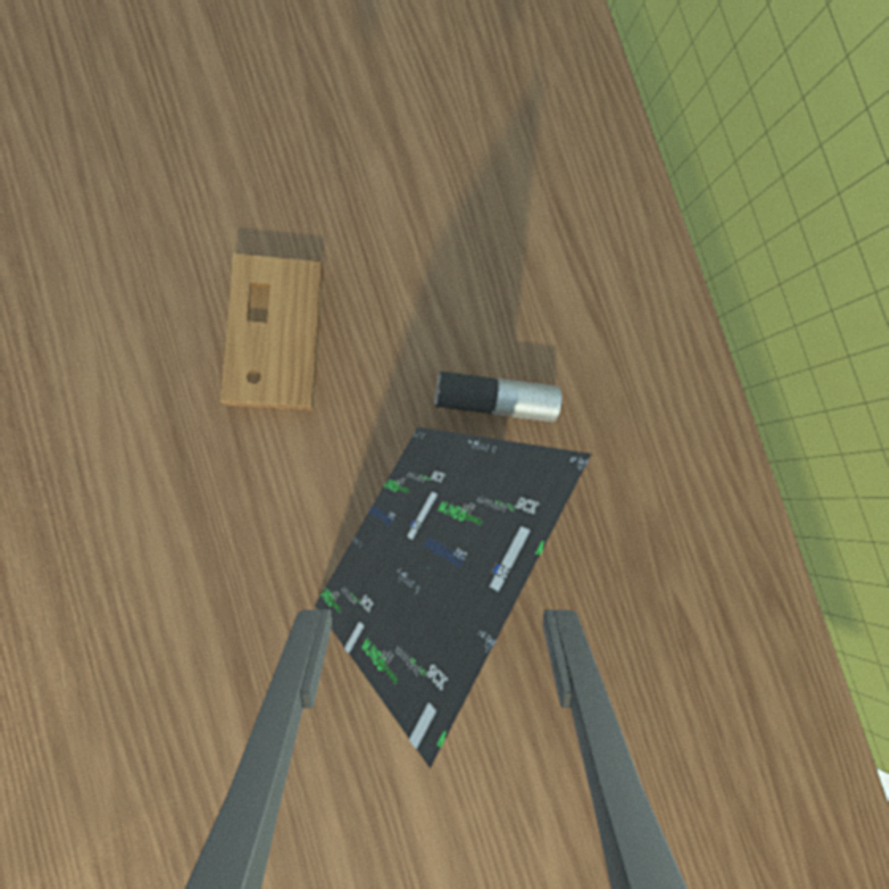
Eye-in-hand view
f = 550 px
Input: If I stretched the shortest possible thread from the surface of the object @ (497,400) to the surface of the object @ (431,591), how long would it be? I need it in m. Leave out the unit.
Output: 0.013
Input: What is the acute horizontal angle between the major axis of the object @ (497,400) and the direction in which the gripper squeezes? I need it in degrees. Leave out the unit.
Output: 6
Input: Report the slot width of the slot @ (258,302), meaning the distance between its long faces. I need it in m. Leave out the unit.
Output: 0.011
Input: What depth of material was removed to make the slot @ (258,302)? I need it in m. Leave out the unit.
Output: 0.006
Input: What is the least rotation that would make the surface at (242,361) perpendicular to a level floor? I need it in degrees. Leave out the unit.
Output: 90
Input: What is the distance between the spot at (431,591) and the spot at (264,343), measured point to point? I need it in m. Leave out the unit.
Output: 0.167
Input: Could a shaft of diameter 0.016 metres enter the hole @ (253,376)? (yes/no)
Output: no
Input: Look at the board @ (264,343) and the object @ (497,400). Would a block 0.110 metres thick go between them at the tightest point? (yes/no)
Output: no
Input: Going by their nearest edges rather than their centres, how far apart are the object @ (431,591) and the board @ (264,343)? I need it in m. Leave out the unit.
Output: 0.056
